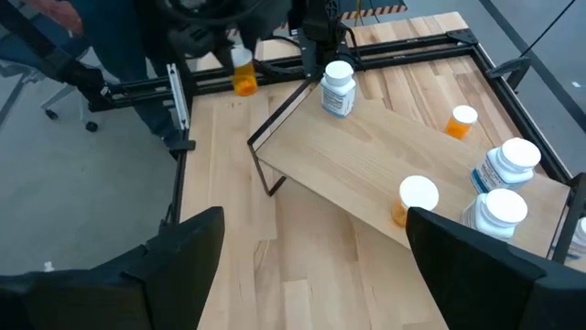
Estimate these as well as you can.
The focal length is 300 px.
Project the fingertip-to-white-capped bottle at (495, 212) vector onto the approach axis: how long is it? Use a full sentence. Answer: Only counting the approach direction, the white-capped bottle at (495, 212) is forward of the fingertip plane by 17.9 cm.
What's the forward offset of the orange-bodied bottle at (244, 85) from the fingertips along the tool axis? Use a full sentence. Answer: The gripper's remaining advance to be level with the orange-bodied bottle at (244, 85) is 41.7 cm.
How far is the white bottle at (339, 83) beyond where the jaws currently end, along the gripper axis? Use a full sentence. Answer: To be level with the white bottle at (339, 83), the gripper must still advance 36.5 cm.
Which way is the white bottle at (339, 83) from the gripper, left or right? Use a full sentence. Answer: The white bottle at (339, 83) is positioned to the gripper's right.
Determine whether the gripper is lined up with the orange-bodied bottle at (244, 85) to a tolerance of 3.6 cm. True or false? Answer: False
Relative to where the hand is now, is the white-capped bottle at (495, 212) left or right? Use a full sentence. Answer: To bring the tool in line with the white-capped bottle at (495, 212), nudge it right.
